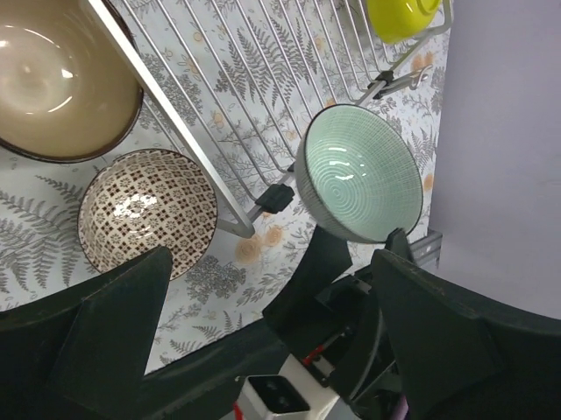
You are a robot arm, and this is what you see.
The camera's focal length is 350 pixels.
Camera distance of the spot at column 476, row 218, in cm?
I'd say 73.0 centimetres.
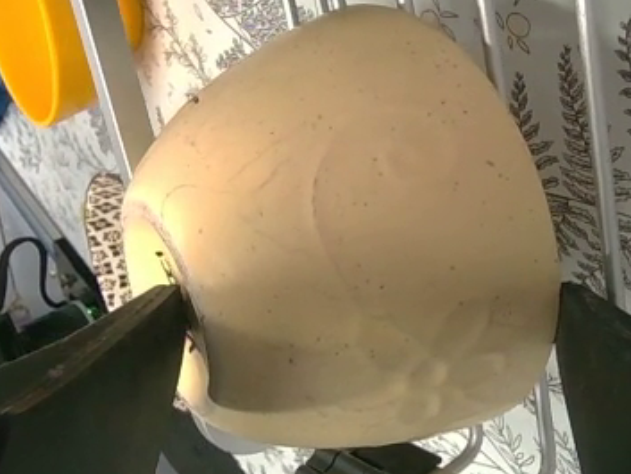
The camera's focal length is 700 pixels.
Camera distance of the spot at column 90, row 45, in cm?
I'd say 18.2 centimetres.
